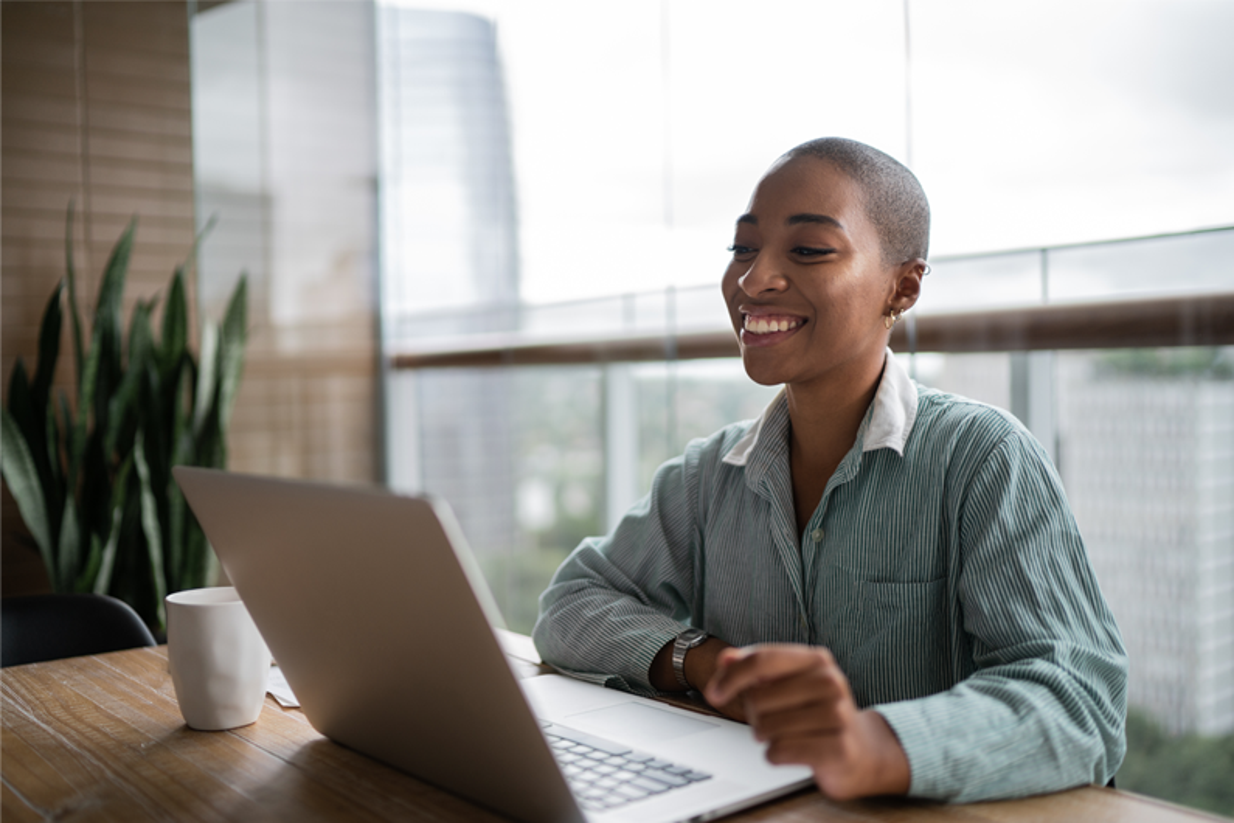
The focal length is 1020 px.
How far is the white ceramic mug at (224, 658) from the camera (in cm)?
109.2
